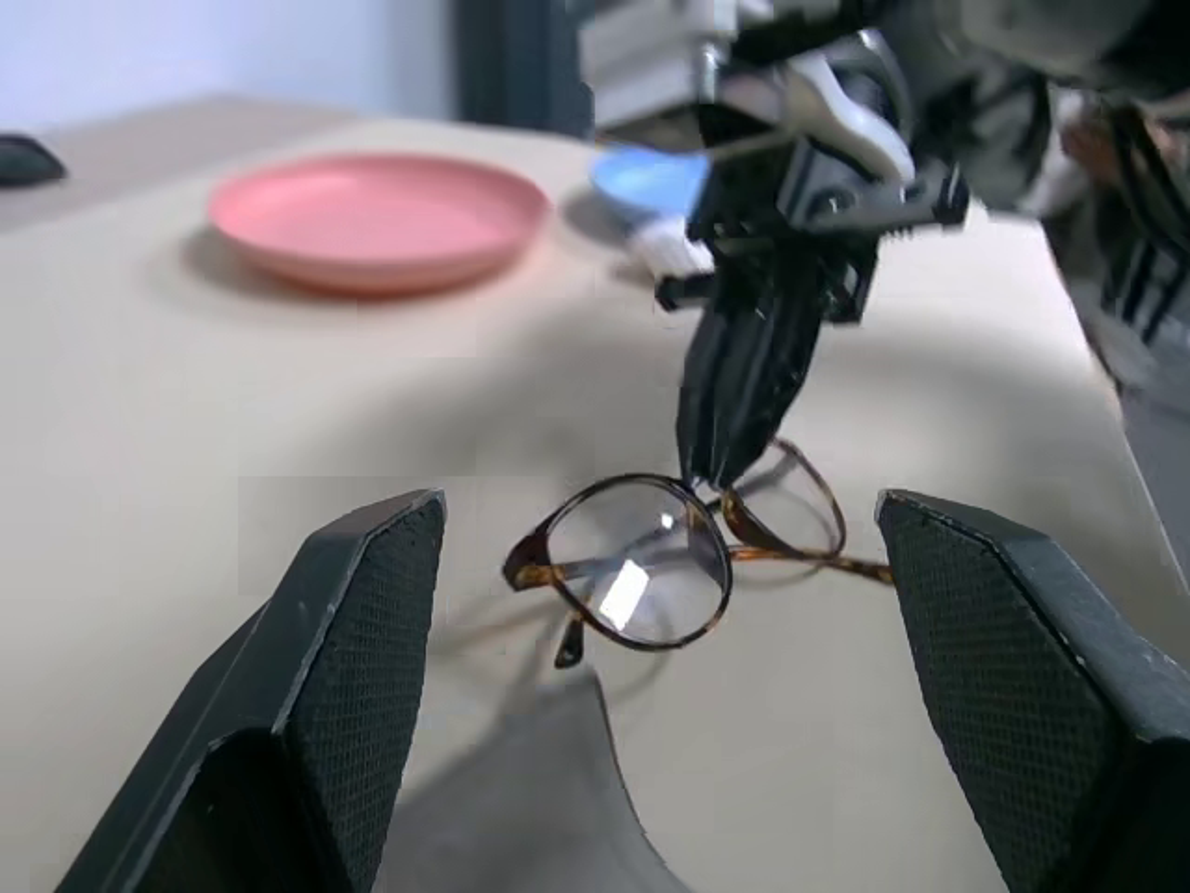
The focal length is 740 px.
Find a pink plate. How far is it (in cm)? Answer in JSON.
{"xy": [428, 224], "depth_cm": 45.0}
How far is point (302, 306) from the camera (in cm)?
35.9
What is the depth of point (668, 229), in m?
0.400
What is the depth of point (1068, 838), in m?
0.063
